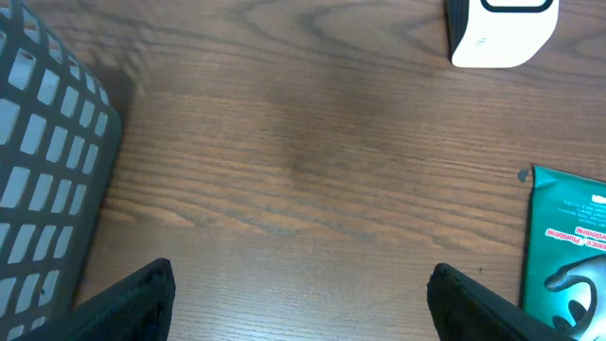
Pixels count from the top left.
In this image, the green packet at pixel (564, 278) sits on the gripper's right.
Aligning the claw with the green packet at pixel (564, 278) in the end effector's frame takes 24.5 cm right and 14.6 cm down.
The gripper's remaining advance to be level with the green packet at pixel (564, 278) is 14.3 cm.
